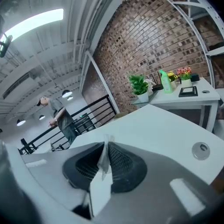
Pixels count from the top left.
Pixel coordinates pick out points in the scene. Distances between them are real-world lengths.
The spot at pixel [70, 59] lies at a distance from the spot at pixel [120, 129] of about 277cm.
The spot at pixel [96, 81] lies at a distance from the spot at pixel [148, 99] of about 220cm.
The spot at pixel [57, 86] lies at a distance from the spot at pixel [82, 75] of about 131cm.
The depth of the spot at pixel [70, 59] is 167cm.
